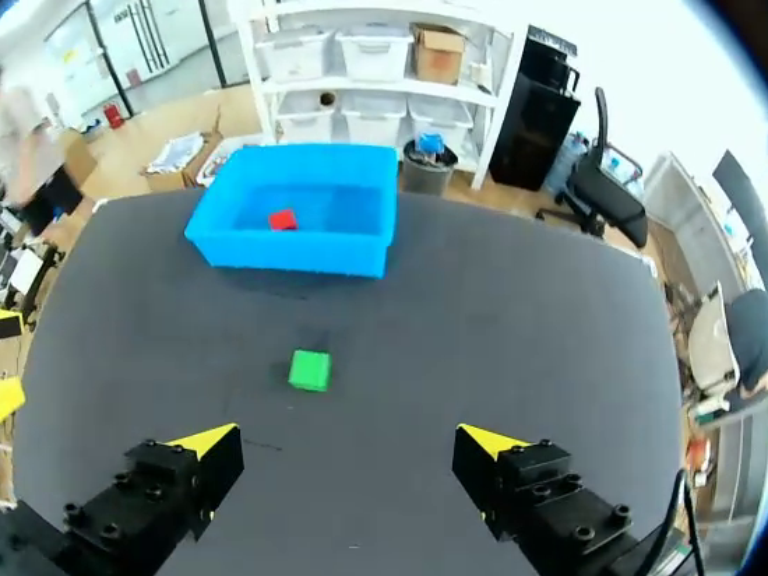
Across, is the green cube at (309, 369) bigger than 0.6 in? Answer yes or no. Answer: yes
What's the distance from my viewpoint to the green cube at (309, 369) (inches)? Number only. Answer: 10.0
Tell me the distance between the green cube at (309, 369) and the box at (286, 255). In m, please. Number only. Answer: 0.125
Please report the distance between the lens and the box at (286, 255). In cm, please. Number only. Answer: 29.9
